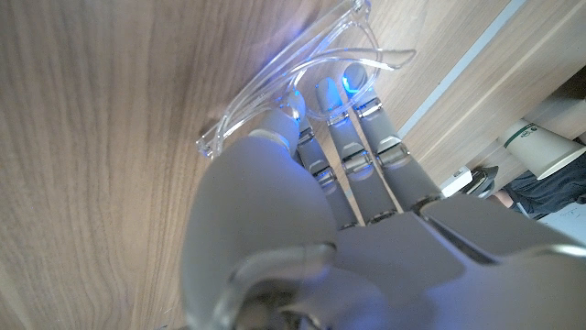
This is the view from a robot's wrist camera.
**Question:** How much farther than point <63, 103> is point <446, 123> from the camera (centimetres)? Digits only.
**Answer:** 16.3

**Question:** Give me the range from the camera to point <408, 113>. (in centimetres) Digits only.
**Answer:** 23.4

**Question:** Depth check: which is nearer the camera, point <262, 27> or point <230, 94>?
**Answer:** point <262, 27>

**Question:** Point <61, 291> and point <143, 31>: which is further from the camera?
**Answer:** point <61, 291>

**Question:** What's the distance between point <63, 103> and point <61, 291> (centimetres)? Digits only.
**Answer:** 23.5

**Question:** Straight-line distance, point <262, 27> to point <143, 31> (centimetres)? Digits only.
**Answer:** 6.4

